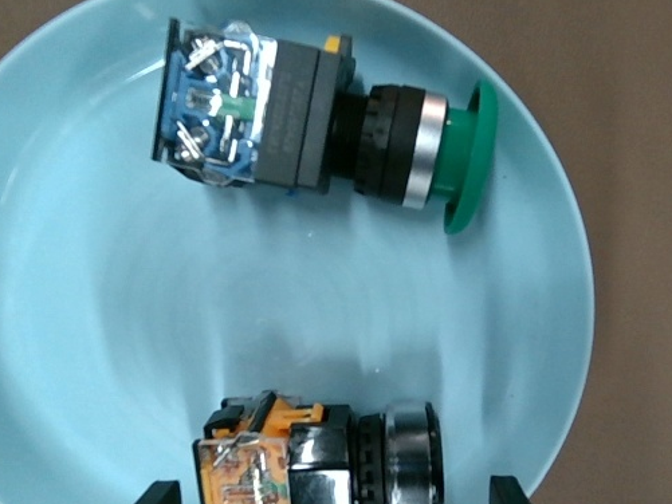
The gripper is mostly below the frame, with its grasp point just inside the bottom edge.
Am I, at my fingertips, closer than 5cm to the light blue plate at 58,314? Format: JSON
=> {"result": false}
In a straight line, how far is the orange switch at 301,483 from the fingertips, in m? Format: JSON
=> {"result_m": 0.03}
